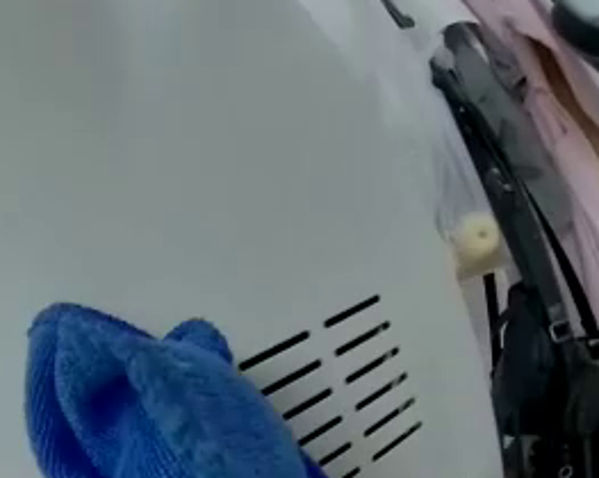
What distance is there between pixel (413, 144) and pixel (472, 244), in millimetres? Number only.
187

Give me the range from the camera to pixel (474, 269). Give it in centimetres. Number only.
63.1

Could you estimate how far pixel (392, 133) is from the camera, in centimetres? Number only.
63.8

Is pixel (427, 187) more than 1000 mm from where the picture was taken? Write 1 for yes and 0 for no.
0

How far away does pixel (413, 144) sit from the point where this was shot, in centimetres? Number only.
63.1

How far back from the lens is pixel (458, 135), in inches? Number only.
25.1

